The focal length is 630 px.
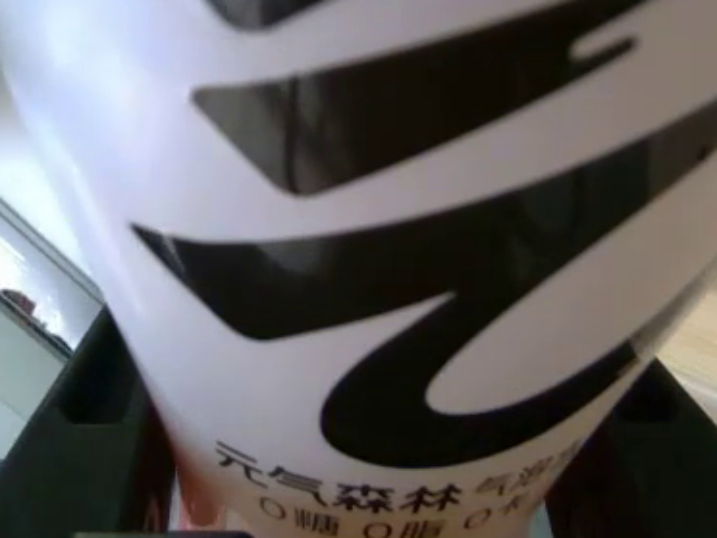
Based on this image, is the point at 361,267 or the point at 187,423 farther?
the point at 187,423

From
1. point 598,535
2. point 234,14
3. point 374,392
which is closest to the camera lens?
point 234,14

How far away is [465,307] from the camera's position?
52 millimetres

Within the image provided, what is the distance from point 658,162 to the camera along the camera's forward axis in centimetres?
4.6

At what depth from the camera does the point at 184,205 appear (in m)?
0.047

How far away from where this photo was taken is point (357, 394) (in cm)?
5.9

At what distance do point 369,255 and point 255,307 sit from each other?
1.1cm

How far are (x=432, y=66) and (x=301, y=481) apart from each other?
0.048 meters

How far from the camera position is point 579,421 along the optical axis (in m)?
0.070

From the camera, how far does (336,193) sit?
0.146 ft

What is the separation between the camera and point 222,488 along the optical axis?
0.261ft

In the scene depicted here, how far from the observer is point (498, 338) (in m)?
0.055

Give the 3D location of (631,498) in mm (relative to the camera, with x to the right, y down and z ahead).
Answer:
(30, 26, 74)

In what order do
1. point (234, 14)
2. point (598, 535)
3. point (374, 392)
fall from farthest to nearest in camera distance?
point (598, 535), point (374, 392), point (234, 14)

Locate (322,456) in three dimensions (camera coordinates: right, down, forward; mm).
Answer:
(-4, 19, 66)

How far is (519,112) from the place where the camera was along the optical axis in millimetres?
42

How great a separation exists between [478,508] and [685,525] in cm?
2.1

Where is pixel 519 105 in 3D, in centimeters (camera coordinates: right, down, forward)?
(1.0, -1.1, 4.1)

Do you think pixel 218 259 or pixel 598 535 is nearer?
pixel 218 259

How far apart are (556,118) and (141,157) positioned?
29 millimetres

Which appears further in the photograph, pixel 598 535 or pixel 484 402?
pixel 598 535

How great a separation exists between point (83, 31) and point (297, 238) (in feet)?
0.067

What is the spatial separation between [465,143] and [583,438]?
0.045 meters
